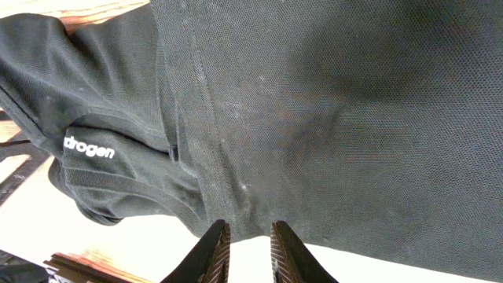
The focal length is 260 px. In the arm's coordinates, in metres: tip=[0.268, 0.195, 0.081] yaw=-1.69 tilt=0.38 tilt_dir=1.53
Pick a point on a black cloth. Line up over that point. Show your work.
Black cloth: pixel (388, 185)
Spot straight below the gripper: (294, 148)
Gap right in the picture ≈ 0.056 m
Gap up in the picture ≈ -0.014 m
Picture right, in the arm's axes = (cos(yaw), sin(yaw)) = (cos(-1.69), sin(-1.69)) = (-0.119, -0.993)
Picture up, in the arm's axes = (-sin(yaw), cos(yaw)) = (0.993, -0.119)
Move = gap right × picture right + gap up × picture up = 0.056 × (-0.119, -0.993) + (-0.014) × (0.993, -0.119) = (-0.021, -0.054) m
Target = tip + move = (0.268, 0.195) + (-0.021, -0.054) = (0.247, 0.141) m
Distance to move = √((-0.021)² + (-0.054)²) = 0.058 m
Lined up before moving (within 0.02 m)? 0.058 ≥ 0.02, so no
